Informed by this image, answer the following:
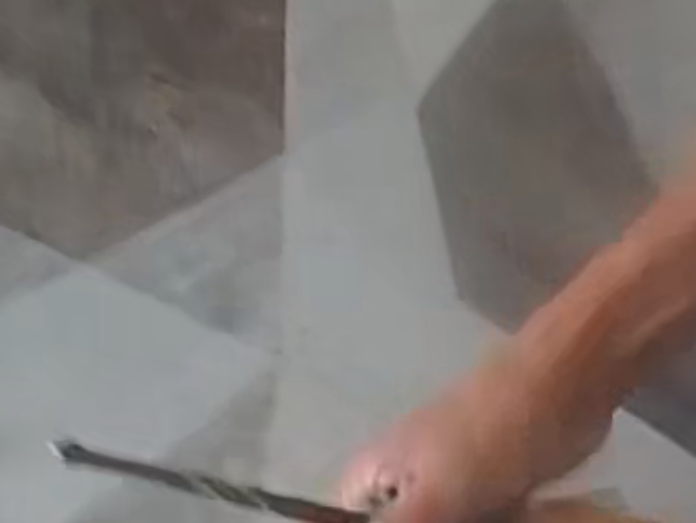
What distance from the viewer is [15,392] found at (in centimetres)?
53.4

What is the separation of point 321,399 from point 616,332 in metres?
0.194

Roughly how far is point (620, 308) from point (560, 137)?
251 mm

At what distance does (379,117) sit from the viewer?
63.0 cm

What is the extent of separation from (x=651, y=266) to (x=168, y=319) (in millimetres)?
270

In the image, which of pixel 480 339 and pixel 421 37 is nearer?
pixel 480 339

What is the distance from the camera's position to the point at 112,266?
56.3 centimetres

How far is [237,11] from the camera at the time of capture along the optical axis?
2.130 feet

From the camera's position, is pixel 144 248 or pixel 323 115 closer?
pixel 144 248

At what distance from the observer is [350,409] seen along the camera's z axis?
53.7cm

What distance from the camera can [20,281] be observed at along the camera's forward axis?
55.9 centimetres

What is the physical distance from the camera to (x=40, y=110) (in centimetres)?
60.2

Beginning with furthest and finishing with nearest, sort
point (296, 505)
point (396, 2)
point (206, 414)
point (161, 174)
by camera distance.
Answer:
point (396, 2) → point (161, 174) → point (206, 414) → point (296, 505)

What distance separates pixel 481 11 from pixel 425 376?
0.767 feet

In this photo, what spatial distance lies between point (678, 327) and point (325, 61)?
1.053ft

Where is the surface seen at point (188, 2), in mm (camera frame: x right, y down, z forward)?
(-98, -159, 643)

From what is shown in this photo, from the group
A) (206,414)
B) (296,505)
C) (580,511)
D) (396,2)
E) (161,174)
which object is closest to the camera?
(296,505)

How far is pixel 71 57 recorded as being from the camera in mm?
617

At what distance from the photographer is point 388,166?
61.7 cm

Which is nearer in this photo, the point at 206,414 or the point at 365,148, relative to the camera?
the point at 206,414

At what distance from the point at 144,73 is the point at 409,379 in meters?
0.246

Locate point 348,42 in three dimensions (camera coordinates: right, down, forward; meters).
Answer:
(0.001, -0.135, 0.650)

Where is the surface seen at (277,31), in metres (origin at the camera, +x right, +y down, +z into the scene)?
(-0.044, -0.143, 0.652)
